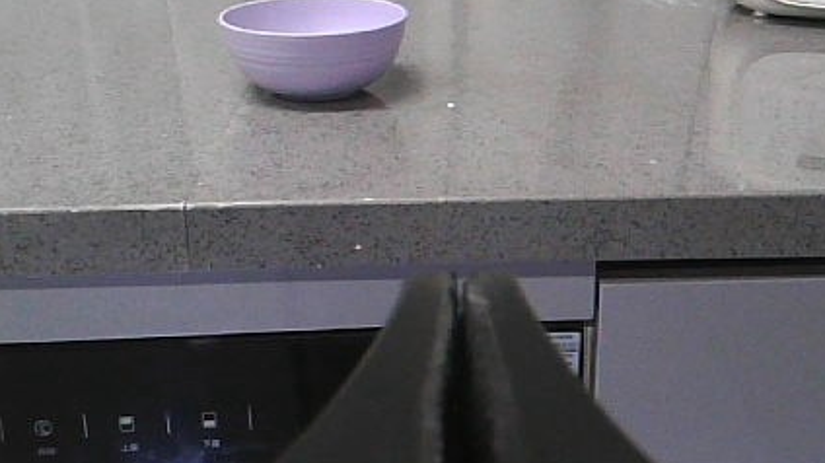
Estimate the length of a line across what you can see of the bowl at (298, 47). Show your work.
Actual span ≈ 11.4 cm
Edge pixels: (230, 47), (397, 47)
Span in the image = 397 - 230 = 167 px
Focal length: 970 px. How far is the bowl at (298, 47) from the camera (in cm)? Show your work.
Distance = focal length · actual span / span in the image = 970 · 11.4 / 167 = 66.2 cm
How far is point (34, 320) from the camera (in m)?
0.54
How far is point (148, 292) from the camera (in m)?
0.54
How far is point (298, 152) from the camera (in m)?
0.59
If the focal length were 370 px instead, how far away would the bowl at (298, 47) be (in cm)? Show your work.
Distance = focal length · actual span / span in the image = 370 · 11.4 / 167 = 25.3 cm
